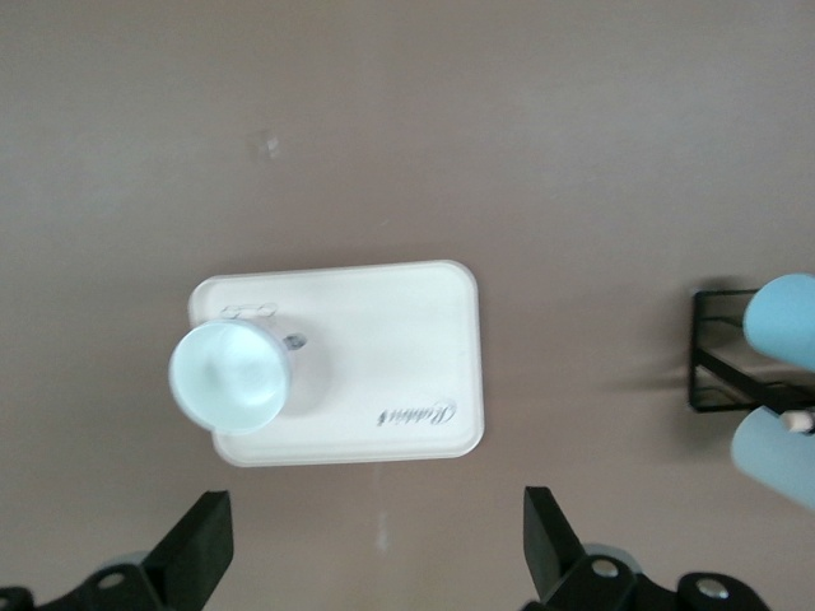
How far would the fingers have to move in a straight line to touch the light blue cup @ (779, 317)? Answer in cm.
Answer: 40.1 centimeters
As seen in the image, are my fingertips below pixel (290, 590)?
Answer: no
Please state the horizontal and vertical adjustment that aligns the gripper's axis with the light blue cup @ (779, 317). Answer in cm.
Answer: 31.5 centimeters to the right; 3.6 centimeters up
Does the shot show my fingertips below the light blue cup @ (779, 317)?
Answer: yes
